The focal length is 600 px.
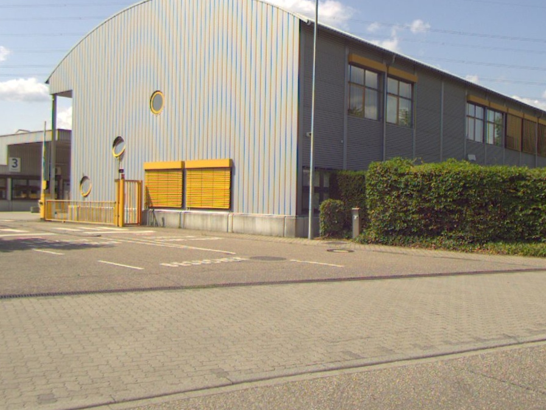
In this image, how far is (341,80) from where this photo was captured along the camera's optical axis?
22820mm

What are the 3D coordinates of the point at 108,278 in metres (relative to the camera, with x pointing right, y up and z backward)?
(-2.71, -1.15, -9.81)

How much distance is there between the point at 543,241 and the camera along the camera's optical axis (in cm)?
1604

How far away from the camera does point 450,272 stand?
11.8 m

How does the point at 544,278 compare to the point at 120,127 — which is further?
the point at 120,127

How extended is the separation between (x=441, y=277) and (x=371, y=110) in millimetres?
14869

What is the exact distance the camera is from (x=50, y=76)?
102ft

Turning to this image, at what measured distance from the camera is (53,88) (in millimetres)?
31082

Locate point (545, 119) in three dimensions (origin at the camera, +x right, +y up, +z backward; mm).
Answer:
(18506, 5644, -41212)

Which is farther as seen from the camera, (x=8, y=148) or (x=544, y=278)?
(x=8, y=148)

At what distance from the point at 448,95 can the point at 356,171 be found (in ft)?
40.2

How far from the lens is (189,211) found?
937 inches

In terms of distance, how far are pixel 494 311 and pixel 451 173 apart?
940cm

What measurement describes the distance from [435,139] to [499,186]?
12.3 metres

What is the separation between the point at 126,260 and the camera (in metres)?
12.3

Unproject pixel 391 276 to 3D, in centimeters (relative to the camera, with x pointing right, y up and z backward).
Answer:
(217, -125, -1108)

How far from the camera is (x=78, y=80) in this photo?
1156 inches

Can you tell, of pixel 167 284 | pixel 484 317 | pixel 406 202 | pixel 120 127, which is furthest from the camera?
pixel 120 127

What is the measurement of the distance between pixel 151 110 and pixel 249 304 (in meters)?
19.1

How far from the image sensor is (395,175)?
59.5ft

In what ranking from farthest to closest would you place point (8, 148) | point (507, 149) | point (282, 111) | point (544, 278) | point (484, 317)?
point (8, 148) → point (507, 149) → point (282, 111) → point (544, 278) → point (484, 317)

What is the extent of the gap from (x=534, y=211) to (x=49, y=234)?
46.4 feet
